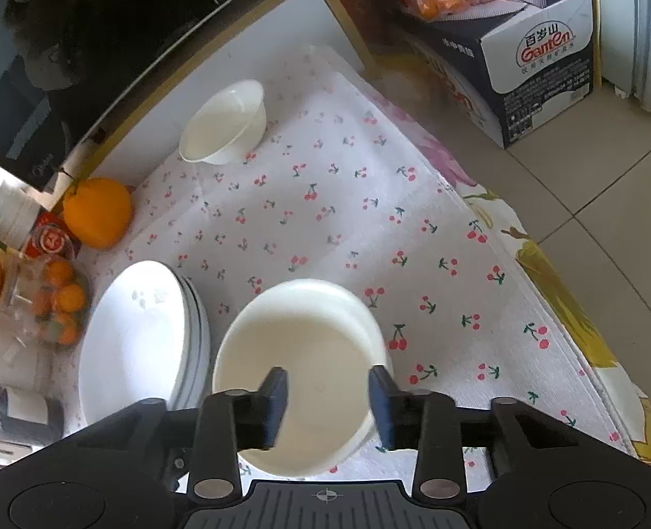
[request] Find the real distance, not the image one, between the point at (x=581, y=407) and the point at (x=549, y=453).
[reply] 14.7 centimeters.
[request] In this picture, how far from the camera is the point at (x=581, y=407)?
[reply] 16.3 centimeters.
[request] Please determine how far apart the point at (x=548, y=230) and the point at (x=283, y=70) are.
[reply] 43.0 centimeters.
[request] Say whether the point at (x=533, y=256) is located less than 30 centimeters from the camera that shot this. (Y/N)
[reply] Y.
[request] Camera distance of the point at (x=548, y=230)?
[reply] 50.5 centimeters.
